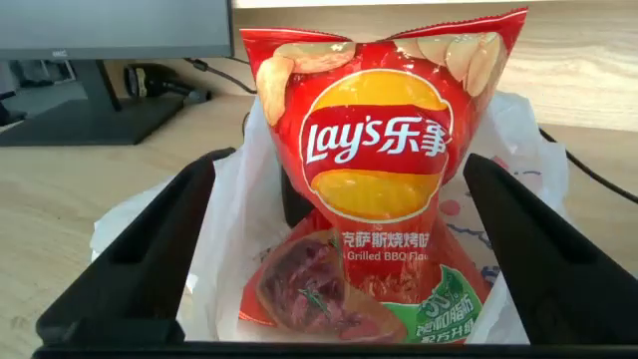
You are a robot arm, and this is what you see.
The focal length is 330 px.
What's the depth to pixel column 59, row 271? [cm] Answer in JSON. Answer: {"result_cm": 23.9}
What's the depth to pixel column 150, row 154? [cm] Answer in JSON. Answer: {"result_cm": 41.1}
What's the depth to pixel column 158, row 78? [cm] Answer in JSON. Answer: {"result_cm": 61.0}
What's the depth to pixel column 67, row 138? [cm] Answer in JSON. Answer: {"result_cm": 45.2}
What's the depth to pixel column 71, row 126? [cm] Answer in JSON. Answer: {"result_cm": 48.7}
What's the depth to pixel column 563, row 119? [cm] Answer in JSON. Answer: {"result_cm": 40.8}
